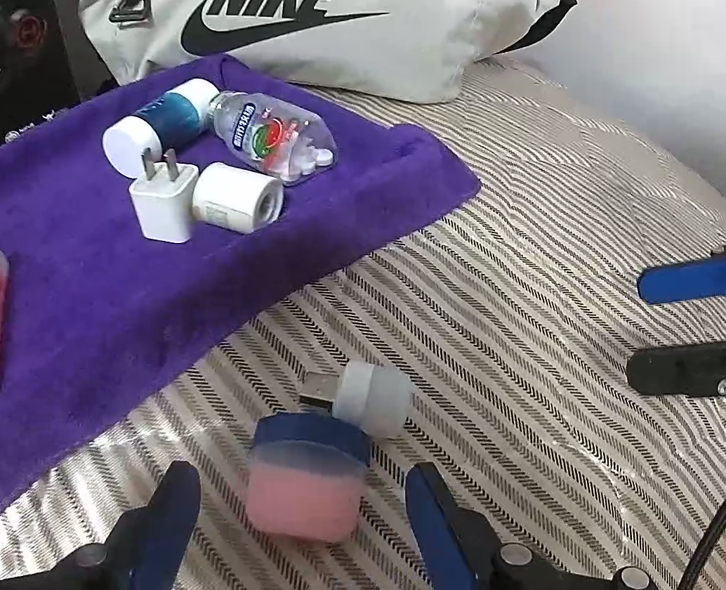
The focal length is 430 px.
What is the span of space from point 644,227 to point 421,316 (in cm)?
20.2

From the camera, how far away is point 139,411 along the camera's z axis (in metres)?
0.136

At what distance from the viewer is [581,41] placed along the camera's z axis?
0.465 metres

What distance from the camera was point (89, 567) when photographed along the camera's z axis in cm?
5.6

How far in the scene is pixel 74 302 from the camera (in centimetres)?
16.0

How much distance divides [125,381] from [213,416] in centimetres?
3.4

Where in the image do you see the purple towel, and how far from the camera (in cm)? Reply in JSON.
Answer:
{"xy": [86, 308], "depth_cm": 15.9}

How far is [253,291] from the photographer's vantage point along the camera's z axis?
15.7 centimetres

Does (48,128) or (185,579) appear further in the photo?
(48,128)

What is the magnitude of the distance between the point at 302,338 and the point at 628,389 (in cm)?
14.6

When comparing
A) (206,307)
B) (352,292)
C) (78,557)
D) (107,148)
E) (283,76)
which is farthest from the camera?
(283,76)

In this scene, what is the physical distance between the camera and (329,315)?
6.84 inches

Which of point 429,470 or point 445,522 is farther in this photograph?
point 429,470

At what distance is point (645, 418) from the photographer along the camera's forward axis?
0.510 feet

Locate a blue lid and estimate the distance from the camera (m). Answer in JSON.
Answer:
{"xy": [312, 432], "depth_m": 0.119}

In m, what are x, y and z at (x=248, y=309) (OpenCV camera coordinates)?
(-0.044, 0.005, 0.161)

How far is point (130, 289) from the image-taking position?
0.168 m

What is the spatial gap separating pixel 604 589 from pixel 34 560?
167 mm

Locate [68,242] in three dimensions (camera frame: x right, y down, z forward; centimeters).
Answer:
(-14.9, -3.3, 18.5)
